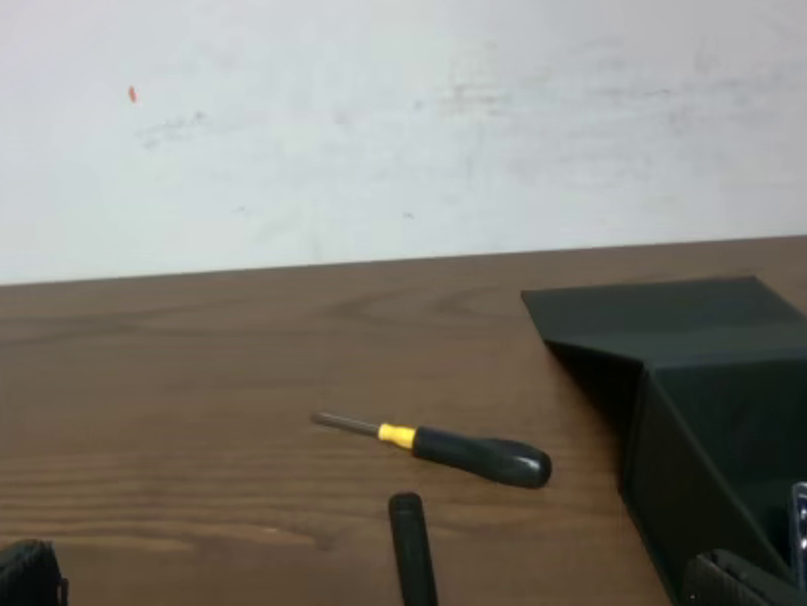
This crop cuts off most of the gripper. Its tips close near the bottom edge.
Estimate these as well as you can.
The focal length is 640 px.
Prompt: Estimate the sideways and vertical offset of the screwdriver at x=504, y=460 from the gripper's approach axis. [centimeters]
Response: 6.9 centimeters to the right, 13.1 centimeters down.

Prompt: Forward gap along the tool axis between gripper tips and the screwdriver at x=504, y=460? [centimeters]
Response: About 21.4 centimeters.

